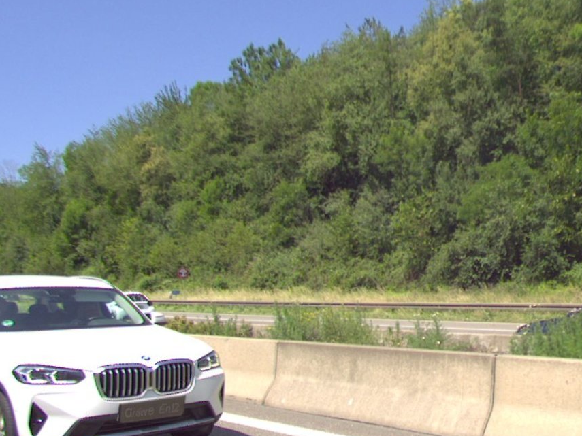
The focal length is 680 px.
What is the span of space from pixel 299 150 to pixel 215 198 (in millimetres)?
12719

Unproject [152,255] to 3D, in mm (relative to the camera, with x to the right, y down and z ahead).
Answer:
(-13543, 3784, 72358)

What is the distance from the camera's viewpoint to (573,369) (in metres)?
5.56

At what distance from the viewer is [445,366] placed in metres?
6.67

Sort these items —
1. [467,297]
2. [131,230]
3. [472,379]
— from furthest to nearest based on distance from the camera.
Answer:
1. [131,230]
2. [467,297]
3. [472,379]

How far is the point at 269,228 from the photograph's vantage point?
59.5 metres

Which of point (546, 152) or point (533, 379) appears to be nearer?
point (533, 379)

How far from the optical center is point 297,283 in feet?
180

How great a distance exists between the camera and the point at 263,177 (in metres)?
67.5

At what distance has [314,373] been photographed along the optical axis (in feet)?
27.0

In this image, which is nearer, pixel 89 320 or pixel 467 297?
pixel 89 320

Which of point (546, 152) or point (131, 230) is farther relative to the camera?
point (131, 230)

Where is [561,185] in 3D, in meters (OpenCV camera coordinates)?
(14.51, -1.82, 34.99)

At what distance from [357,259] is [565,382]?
42.4m

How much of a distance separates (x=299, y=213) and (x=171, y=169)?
2814cm

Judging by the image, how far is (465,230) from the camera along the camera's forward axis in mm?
41100

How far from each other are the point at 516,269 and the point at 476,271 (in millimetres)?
2362

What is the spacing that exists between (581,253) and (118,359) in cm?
3443

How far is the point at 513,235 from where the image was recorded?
38220 mm

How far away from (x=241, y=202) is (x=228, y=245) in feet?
17.4

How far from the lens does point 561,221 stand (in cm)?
3486

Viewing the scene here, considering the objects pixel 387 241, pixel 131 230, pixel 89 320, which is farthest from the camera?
pixel 131 230

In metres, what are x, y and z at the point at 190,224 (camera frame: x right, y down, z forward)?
(-11.17, 0.91, 82.14)
